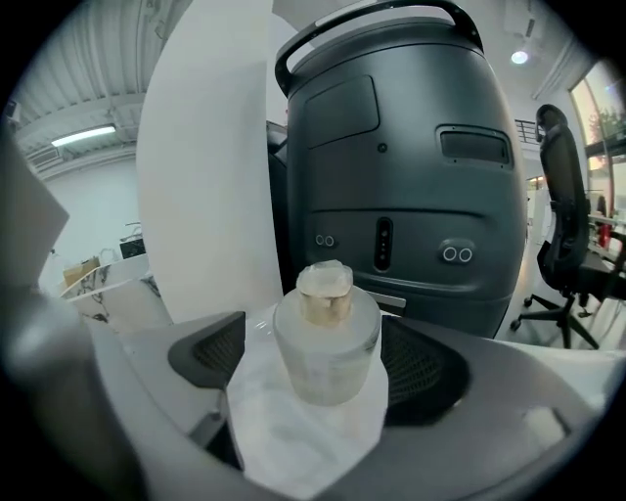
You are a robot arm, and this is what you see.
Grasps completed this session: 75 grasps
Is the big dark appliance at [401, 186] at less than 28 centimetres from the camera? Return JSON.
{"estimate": true}
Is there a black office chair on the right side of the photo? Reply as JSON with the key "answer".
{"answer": "yes"}
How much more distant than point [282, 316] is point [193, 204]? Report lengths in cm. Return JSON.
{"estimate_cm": 13.4}
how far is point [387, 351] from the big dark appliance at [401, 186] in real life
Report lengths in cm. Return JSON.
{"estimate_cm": 22.2}
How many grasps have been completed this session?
75 grasps
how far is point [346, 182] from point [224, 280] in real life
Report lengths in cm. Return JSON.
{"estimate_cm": 30.0}
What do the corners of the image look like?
Black and rounded off
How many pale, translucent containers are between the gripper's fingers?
One
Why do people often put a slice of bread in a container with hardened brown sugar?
The sugar absorbs moisture from the bread and becomes soft again.
